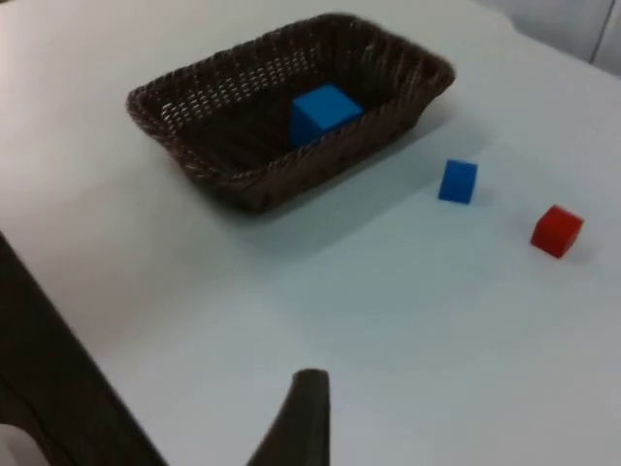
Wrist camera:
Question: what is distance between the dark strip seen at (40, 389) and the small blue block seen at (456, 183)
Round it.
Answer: approx. 1.03m

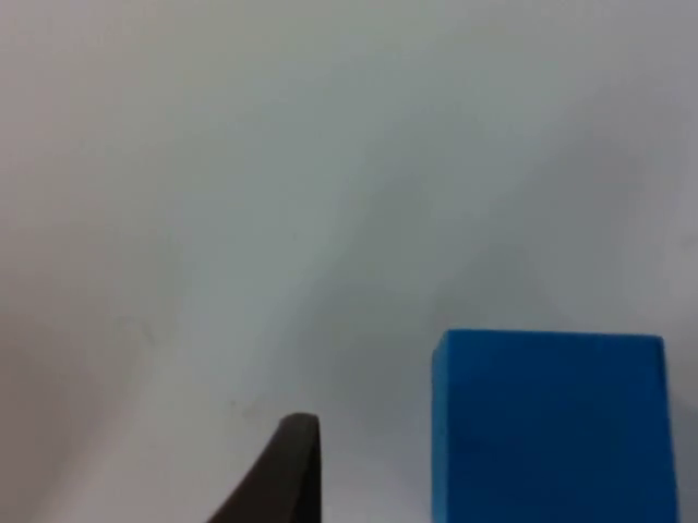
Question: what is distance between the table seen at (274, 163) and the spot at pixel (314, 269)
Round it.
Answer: approx. 0.04m

